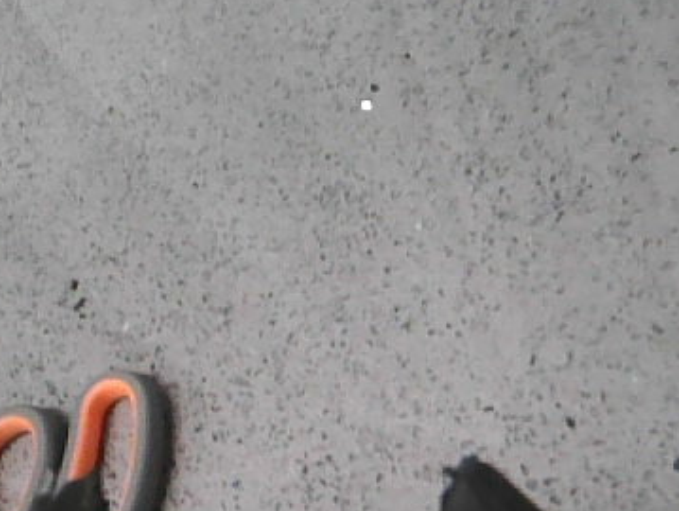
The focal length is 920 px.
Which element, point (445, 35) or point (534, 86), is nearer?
point (534, 86)

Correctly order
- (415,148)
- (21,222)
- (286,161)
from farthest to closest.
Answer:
(21,222), (286,161), (415,148)

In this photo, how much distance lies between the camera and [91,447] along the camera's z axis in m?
0.290

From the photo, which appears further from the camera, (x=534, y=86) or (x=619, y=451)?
(x=534, y=86)

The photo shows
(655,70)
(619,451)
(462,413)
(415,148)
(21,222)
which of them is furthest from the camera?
(21,222)

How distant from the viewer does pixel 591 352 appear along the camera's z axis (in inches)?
9.86

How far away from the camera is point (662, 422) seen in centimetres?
23.3

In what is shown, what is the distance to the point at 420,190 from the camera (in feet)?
1.006

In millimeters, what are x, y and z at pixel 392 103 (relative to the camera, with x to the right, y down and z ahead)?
(19, -54, 335)

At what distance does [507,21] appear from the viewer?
0.335 metres

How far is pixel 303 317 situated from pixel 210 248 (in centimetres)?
5.4

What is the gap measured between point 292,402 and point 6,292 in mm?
148

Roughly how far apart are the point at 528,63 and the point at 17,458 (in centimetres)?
21.8

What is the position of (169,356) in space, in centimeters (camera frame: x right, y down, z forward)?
(-5.7, 3.4, 30.8)

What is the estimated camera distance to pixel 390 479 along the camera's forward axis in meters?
0.252

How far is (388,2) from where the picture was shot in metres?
0.369

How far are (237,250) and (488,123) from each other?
0.095 meters

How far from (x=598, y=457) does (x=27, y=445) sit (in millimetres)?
186

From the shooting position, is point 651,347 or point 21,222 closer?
point 651,347

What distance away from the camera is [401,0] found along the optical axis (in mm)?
366

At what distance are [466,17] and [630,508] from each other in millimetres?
191

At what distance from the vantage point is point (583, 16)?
323 millimetres

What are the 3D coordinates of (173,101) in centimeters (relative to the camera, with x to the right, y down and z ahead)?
(-7.0, -6.5, 38.9)
